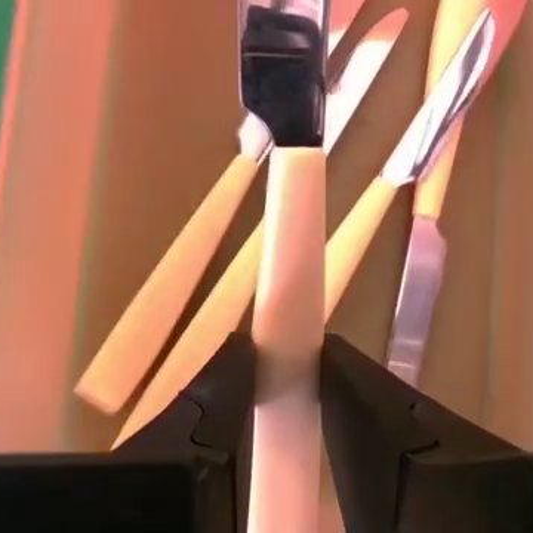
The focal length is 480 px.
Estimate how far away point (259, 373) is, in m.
0.10
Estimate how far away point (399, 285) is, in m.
0.20
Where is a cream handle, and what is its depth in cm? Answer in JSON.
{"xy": [122, 363], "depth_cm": 18.4}
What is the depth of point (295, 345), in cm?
9.8
